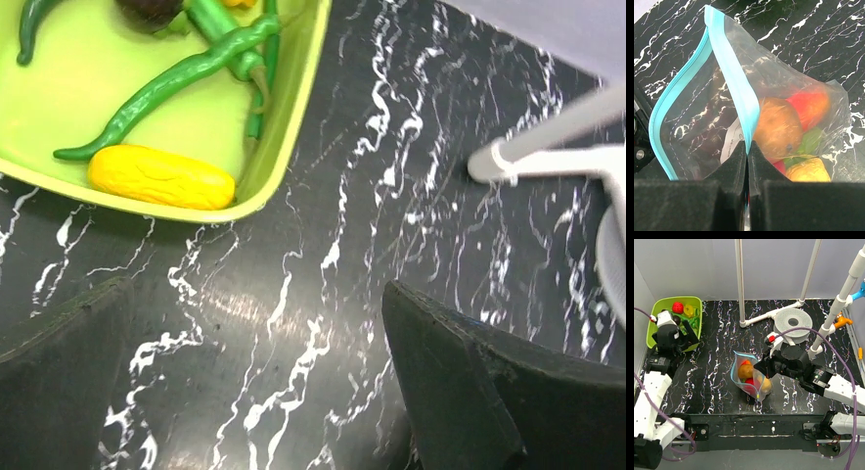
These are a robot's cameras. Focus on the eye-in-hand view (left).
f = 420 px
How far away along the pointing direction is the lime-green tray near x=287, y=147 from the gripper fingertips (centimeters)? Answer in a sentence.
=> Along the tool axis, the lime-green tray near x=287, y=147 sits beyond the tool tip by 18.6 cm.
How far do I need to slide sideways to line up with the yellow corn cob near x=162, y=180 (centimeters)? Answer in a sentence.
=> To be in line with the yellow corn cob near x=162, y=180, the fingertips should slide 7.8 cm left.
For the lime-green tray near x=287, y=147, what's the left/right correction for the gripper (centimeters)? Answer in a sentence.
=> The left/right displacement of the lime-green tray near x=287, y=147 relative to the tool tip is 2.2 cm right.
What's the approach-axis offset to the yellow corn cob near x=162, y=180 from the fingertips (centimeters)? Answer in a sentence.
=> Along where the gripper points, the separation between its tips and the yellow corn cob near x=162, y=180 is 17.0 cm.
